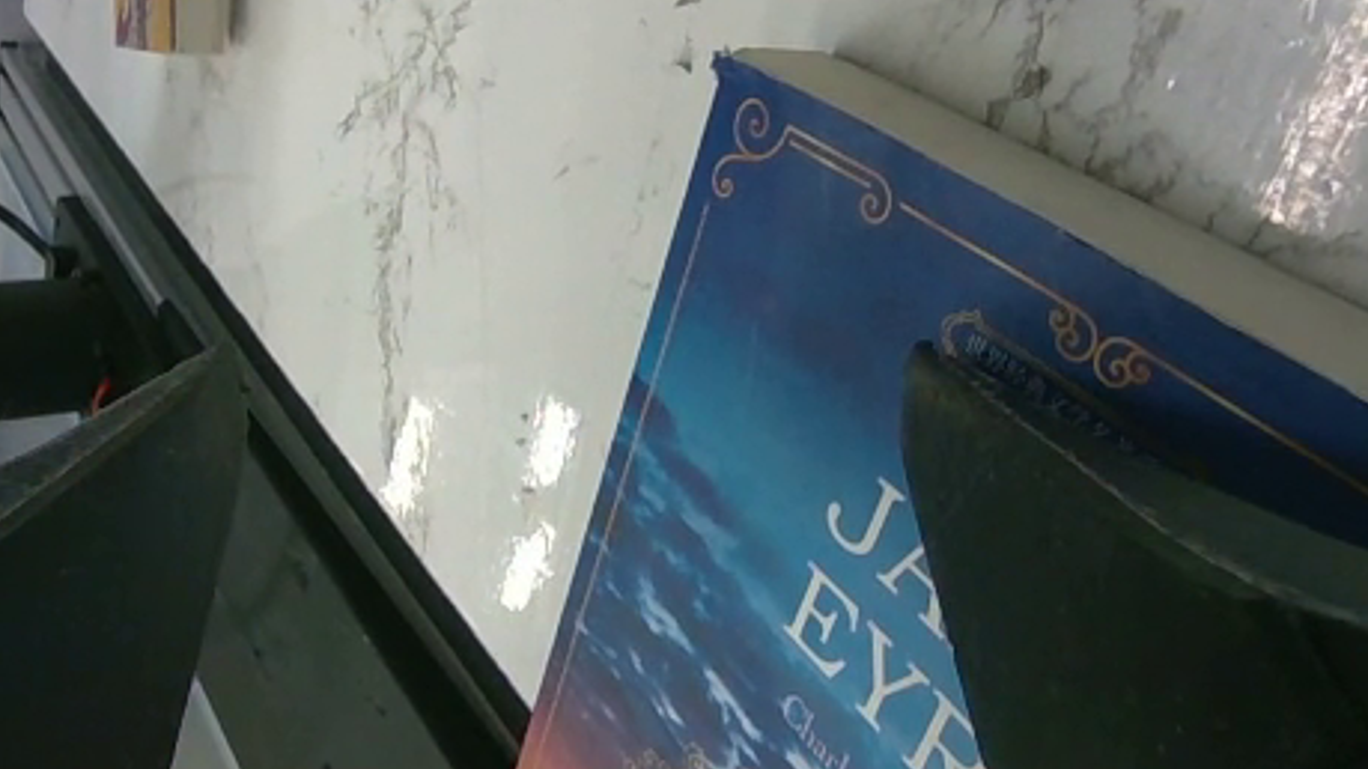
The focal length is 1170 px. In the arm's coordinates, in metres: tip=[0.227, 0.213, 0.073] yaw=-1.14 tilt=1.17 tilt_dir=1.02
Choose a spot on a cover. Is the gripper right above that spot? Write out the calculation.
Cover: pixel (749, 755)
Where the gripper would land: (782, 361)
Offset right in the picture ≈ -0.010 m
Offset up in the picture ≈ -0.063 m
Picture right, in the arm's axes = (cos(yaw), sin(yaw)) = (cos(-1.14), sin(-1.14)) = (0.418, -0.909)
Picture up, in the arm's axes = (-sin(yaw), cos(yaw)) = (0.909, 0.418)
Move = offset right * picture right + offset up * picture up = -0.010 * (0.418, -0.909) + (-0.063) * (0.909, 0.418) = (-0.061, -0.017) m
Goal = tip + move = (0.227, 0.213) + (-0.061, -0.017) = (0.166, 0.196) m
Length of the move = sqrt((-0.061)^2 + (-0.017)^2) = 0.063 m
Lined up (within 0.02 m)? 0.063 >= 0.02, so no
